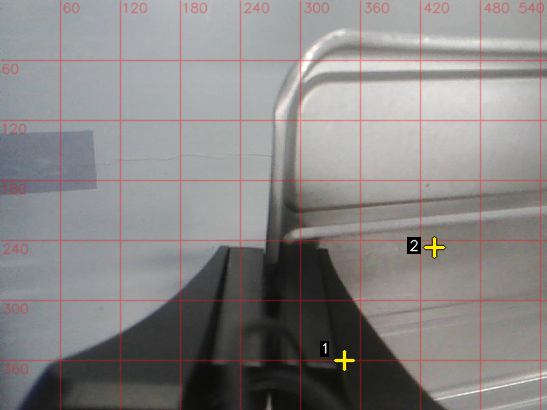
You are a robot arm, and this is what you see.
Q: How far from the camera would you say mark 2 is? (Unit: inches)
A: Roughly 6.1 inches from the viewpoint.
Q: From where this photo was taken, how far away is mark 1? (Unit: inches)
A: Looks like 2.8 inches.
